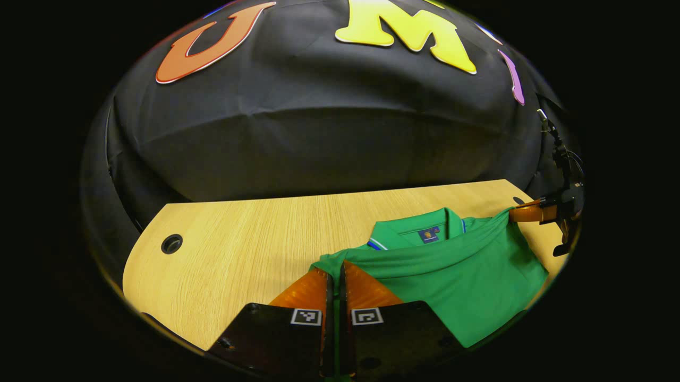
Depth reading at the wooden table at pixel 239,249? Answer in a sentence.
The wooden table at pixel 239,249 is at a depth of 19.6 centimetres.
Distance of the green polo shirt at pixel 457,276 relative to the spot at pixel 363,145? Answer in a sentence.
Measured in 3D, the distance from the spot at pixel 363,145 to the green polo shirt at pixel 457,276 is 27.5 centimetres.
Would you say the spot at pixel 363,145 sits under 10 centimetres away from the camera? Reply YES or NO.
NO
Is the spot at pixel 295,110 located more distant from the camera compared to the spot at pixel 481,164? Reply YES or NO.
NO
